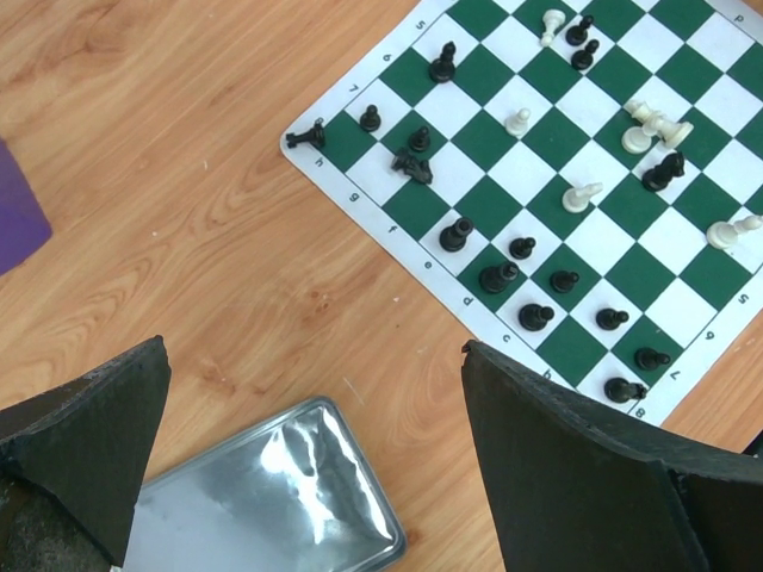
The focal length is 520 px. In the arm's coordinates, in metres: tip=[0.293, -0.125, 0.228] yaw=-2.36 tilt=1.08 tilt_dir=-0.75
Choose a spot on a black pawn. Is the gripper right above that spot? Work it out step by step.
Black pawn: pixel (501, 274)
Going straight down, the gripper lands at: (337, 374)
Gap right in the image ≈ 0.107 m
Gap up in the image ≈ 0.063 m
Image right, in the arm's axes = (cos(yaw), sin(yaw)) = (cos(-2.36), sin(-2.36)) = (-0.710, -0.704)
Image up, in the arm's axes = (-sin(yaw), cos(yaw)) = (0.704, -0.710)
Move = gap right × image right + gap up × image up = 0.107 × (-0.710, -0.704) + 0.063 × (0.704, -0.710) = (-0.032, -0.120) m
Target = tip + move = (0.293, -0.125) + (-0.032, -0.120) = (0.261, -0.245) m
Distance to move = √((-0.032)² + (-0.120)²) = 0.124 m
Lined up (within 0.02 m)? 0.124 ≥ 0.02, so no
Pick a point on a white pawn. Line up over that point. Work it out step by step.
White pawn: pixel (725, 231)
Going straight down, the gripper lands at: (337, 374)
Gap right in the image ≈ 0.273 m
Gap up in the image ≈ 0.099 m
Image right, in the arm's axes = (cos(yaw), sin(yaw)) = (cos(-2.36), sin(-2.36)) = (-0.710, -0.704)
Image up, in the arm's axes = (-sin(yaw), cos(yaw)) = (0.704, -0.710)
Move = gap right × image right + gap up × image up = 0.273 × (-0.710, -0.704) + 0.099 × (0.704, -0.710) = (-0.124, -0.262) m
Target = tip + move = (0.293, -0.125) + (-0.124, -0.262) = (0.169, -0.387) m
Distance to move = √((-0.124)² + (-0.262)²) = 0.290 m
Lined up before moving (within 0.02 m)? 0.290 ≥ 0.02, so no
